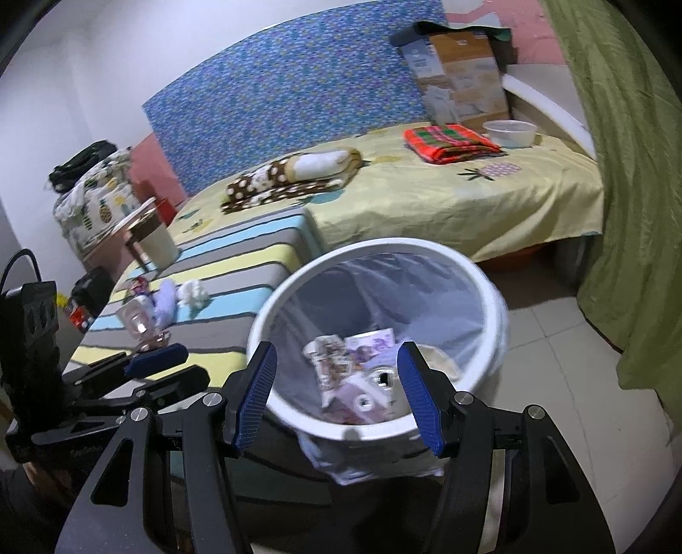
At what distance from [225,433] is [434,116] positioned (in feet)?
4.79

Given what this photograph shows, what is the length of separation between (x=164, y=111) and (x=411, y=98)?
1.53 metres

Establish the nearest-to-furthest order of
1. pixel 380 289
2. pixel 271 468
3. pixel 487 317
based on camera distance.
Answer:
pixel 487 317 → pixel 271 468 → pixel 380 289

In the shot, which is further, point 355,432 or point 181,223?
point 181,223

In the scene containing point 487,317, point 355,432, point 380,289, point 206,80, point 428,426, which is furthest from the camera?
point 206,80

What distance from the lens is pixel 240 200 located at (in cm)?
89.3

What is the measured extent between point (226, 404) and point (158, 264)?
597 mm

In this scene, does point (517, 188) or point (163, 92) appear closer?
point (517, 188)

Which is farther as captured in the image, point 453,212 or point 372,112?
point 372,112

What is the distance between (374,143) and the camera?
1096 millimetres

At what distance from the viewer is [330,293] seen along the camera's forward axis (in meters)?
0.35

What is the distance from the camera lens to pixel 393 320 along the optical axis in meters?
0.37

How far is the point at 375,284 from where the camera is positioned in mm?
350

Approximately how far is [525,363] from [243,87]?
1.80m

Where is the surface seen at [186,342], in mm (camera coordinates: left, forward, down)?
(191, 300, 77)

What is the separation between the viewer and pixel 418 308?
333mm

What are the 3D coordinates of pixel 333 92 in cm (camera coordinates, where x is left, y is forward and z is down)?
(-0.1, 116.1, -104.0)

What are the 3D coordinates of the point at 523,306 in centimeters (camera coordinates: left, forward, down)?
(-64.1, 71.8, 7.7)

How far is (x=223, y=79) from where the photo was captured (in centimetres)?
108.8

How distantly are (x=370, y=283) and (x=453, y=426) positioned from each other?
285mm

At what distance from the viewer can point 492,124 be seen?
2.574 ft

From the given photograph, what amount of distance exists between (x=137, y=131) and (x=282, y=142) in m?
1.10

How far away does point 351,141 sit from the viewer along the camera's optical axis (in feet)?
4.01
